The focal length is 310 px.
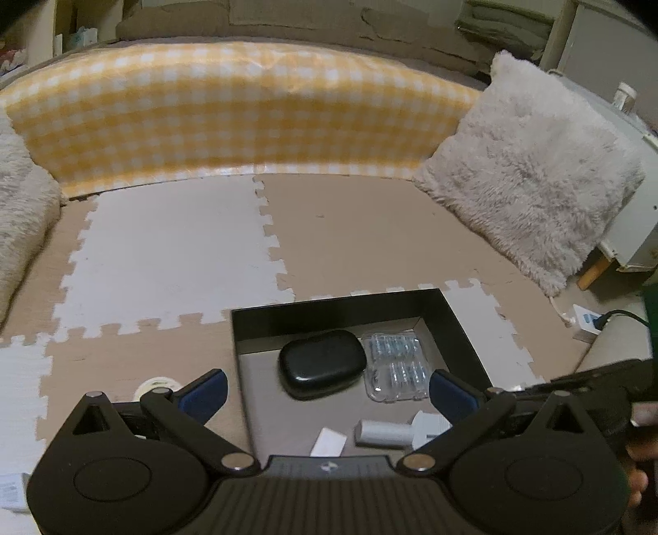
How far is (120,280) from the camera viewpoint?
304 millimetres

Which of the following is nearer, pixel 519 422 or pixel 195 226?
pixel 519 422

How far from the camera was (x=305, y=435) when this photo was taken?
0.791ft

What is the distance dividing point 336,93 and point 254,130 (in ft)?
0.455

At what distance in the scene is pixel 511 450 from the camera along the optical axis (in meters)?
0.057

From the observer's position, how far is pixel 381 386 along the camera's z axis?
0.270 m

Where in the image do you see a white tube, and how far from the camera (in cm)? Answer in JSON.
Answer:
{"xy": [384, 431], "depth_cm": 22.8}

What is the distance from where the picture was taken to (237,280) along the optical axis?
33.7 centimetres

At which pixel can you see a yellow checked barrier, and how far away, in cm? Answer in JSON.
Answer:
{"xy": [230, 119], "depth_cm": 38.6}

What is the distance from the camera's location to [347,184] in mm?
517

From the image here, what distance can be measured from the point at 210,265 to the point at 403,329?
232 mm

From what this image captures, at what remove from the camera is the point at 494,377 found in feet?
1.031

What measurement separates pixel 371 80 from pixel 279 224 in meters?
0.272

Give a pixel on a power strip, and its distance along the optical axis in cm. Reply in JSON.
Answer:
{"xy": [588, 319], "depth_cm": 39.4}

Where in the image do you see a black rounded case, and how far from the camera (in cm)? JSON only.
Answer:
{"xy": [322, 364], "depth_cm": 25.5}

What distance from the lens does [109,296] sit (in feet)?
0.941

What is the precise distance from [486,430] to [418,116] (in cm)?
53.9

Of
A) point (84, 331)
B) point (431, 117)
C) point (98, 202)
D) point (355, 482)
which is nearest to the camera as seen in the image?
point (355, 482)

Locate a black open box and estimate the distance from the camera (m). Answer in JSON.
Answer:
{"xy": [341, 304], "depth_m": 0.263}

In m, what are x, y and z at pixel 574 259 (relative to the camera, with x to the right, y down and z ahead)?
(0.442, -0.073, 0.414)

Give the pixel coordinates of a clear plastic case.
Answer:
(394,372)

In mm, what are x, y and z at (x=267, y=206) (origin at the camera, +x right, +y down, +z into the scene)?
(-88, -139, 435)

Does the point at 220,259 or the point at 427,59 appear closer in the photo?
the point at 220,259
